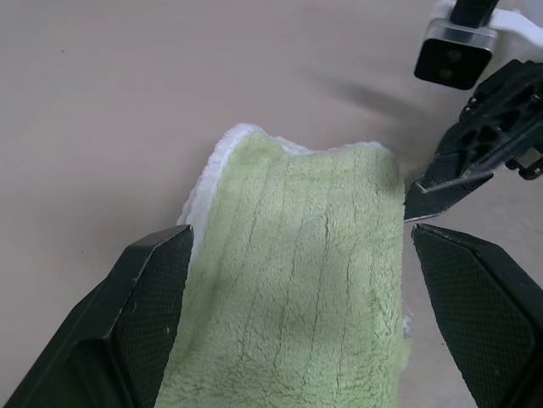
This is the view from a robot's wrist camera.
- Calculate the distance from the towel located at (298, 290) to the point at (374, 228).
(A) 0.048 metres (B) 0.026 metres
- (A) 0.048 metres
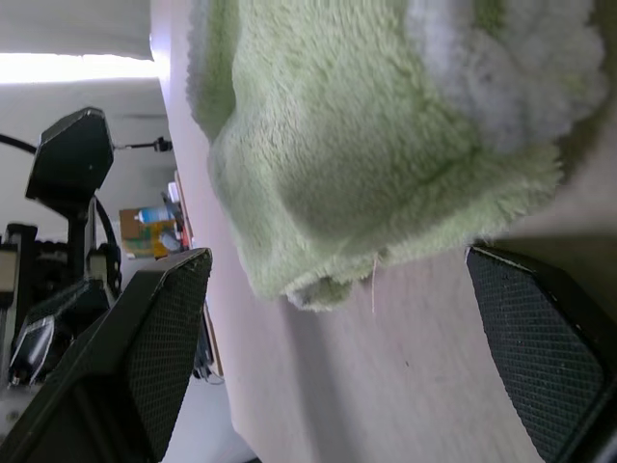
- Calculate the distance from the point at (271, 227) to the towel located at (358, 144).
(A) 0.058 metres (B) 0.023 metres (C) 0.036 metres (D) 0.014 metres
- (A) 0.058 metres
